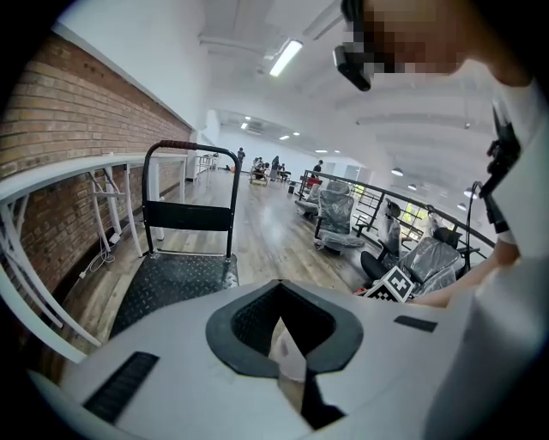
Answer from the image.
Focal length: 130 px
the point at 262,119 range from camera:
121 in
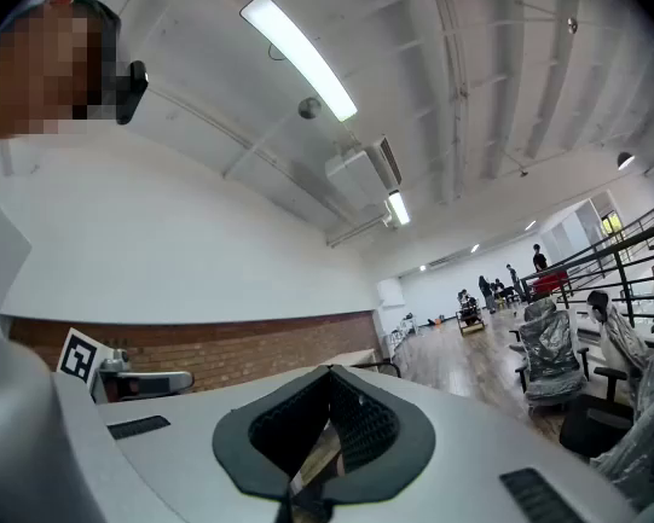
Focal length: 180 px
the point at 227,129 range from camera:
59 in
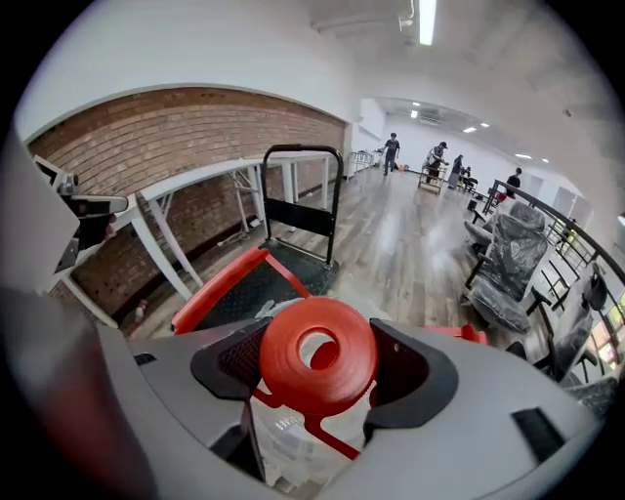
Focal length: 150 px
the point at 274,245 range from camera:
42 in
